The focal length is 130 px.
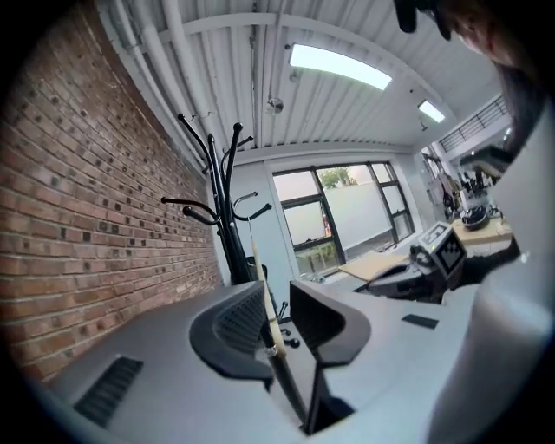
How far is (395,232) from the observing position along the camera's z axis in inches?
100.84

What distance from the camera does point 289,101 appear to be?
1.341 metres

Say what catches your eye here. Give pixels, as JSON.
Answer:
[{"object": "hanger", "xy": [261, 276]}]

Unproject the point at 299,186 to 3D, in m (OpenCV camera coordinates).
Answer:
(0.444, -0.708, 2.552)

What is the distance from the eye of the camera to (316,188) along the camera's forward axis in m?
2.583

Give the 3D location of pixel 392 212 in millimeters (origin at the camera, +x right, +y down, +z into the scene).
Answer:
(2946, -214, 2721)

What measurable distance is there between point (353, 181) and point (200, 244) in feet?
10.510

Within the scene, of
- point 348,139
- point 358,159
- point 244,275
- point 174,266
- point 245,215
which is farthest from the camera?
point 358,159

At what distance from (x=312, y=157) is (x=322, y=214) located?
1.145m

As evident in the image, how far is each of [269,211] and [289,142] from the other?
134.5 centimetres

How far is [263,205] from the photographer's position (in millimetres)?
2085

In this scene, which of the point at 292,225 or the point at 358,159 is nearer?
the point at 292,225

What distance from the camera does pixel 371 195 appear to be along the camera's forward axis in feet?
8.943

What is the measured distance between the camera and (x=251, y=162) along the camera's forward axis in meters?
2.198

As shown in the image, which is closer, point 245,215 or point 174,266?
point 174,266

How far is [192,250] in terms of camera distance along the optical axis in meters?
1.189

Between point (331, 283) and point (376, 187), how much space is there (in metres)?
2.615

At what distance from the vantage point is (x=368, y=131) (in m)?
2.130
